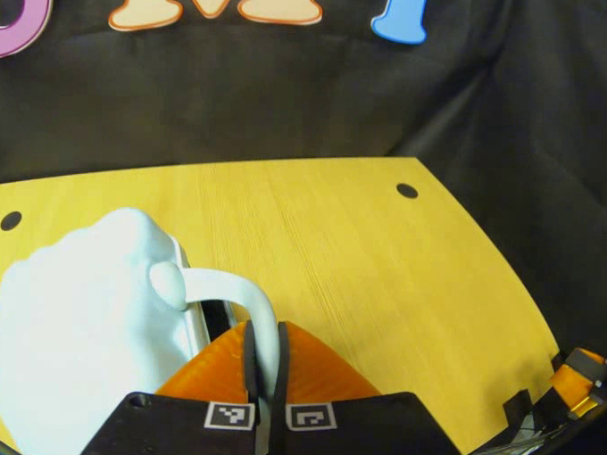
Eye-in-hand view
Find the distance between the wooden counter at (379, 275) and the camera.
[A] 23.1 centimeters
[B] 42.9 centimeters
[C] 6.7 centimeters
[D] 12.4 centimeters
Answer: [B] 42.9 centimeters
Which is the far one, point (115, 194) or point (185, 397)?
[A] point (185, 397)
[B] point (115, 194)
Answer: [B] point (115, 194)
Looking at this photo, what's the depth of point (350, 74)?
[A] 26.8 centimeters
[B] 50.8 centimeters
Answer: [B] 50.8 centimeters
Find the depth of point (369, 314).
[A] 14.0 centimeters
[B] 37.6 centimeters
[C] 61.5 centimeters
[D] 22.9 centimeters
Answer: [B] 37.6 centimeters
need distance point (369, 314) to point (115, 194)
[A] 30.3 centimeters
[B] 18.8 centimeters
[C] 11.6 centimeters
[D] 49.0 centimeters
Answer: [D] 49.0 centimeters
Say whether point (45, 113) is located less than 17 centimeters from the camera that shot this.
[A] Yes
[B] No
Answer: [B] No
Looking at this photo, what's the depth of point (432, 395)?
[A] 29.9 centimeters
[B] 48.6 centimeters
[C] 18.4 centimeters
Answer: [A] 29.9 centimeters
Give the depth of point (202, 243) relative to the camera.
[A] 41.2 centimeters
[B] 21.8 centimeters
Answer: [A] 41.2 centimeters
